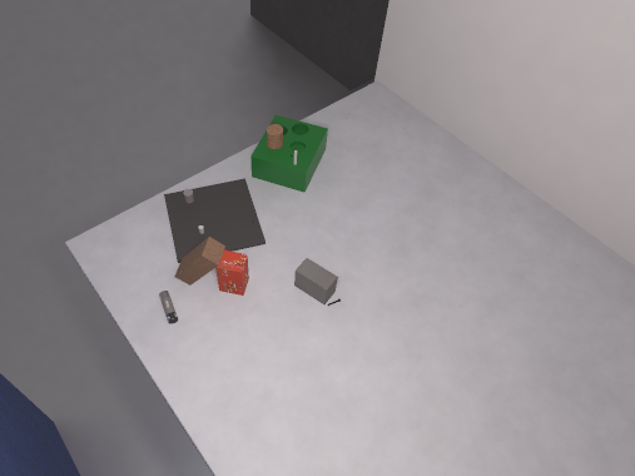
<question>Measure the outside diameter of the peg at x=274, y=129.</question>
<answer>3.9 centimeters</answer>
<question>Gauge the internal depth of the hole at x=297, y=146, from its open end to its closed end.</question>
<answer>1.0 centimeters</answer>
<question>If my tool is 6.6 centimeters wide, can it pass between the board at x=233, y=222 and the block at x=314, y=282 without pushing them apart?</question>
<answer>yes</answer>
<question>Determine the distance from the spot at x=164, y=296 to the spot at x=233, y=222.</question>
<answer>24.2 centimeters</answer>
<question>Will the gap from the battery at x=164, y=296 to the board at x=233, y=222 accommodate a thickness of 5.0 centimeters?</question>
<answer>yes</answer>
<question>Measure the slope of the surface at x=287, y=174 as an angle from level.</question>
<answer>90 degrees</answer>
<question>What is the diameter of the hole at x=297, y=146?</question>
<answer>3.8 centimeters</answer>
